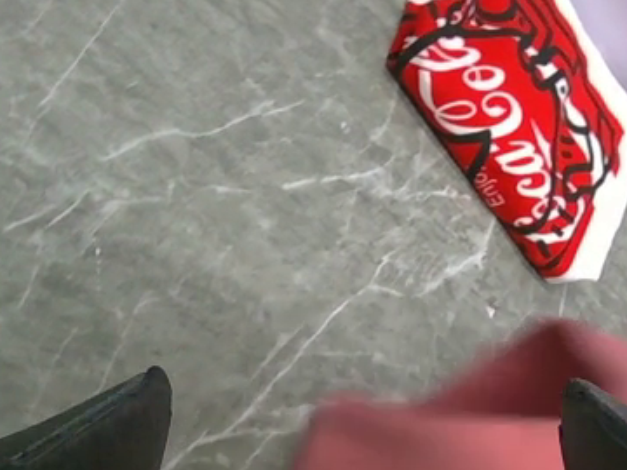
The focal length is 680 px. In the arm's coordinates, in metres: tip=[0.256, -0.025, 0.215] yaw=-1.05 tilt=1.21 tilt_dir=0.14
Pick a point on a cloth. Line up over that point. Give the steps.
Cloth: pixel (493, 58)
Where the gripper would land: (40, 405)
Gap right in the picture ≈ 0.261 m
Gap up in the picture ≈ 0.250 m
Picture right, in the arm's axes = (cos(yaw), sin(yaw)) = (cos(-1.05), sin(-1.05)) = (0.498, -0.867)
Picture up, in the arm's axes = (-sin(yaw), cos(yaw)) = (0.867, 0.498)
Move = gap right × picture right + gap up × picture up = 0.261 × (0.498, -0.867) + 0.250 × (0.867, 0.498) = (0.347, -0.102) m
Target = tip + move = (0.256, -0.025) + (0.347, -0.102) = (0.603, -0.127) m
Length of the move = √(0.347² + (-0.102)²) = 0.362 m
Lined up already (within 0.02 m)? 0.362 ≥ 0.02, so no
